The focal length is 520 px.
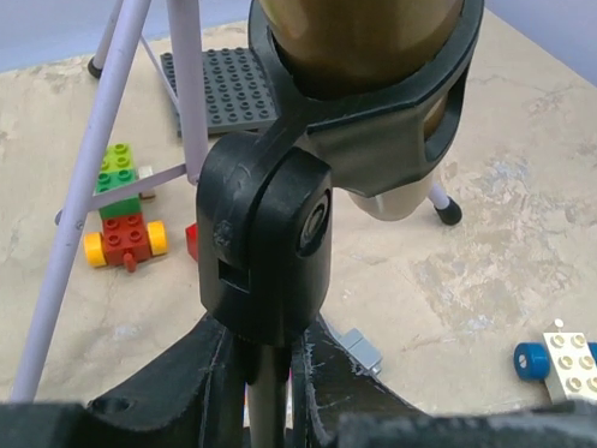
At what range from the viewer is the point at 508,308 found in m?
0.42

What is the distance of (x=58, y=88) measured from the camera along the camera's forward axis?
54.6 cm

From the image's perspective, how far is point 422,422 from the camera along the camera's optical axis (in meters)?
0.03

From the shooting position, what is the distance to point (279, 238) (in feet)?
0.27

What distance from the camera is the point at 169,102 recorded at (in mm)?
546

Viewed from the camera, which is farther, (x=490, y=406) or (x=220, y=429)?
(x=490, y=406)

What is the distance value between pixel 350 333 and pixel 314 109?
29.2 cm

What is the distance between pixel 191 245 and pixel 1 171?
0.20 meters

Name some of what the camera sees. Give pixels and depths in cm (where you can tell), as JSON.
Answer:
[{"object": "small black mic stand", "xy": [263, 239], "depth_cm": 8.3}, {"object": "brick car", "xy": [124, 239], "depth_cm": 39.9}, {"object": "small grey brick", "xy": [360, 348]}, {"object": "wheeled cream brick", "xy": [567, 359], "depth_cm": 36.8}]

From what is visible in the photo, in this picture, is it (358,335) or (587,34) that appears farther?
(587,34)

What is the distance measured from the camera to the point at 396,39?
0.08 m

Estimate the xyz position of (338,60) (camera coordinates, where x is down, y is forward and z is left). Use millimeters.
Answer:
(-27, 86, -7)

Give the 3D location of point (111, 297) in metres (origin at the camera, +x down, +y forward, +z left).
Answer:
(0.056, 0.398, 0.145)

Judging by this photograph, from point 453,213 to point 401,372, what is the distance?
0.16 metres

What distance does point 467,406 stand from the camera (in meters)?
0.37

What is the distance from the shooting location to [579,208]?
1.653ft

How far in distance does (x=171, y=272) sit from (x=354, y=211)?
6.76 inches

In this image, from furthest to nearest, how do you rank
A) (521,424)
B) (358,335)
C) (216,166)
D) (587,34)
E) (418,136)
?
(587,34)
(358,335)
(418,136)
(216,166)
(521,424)
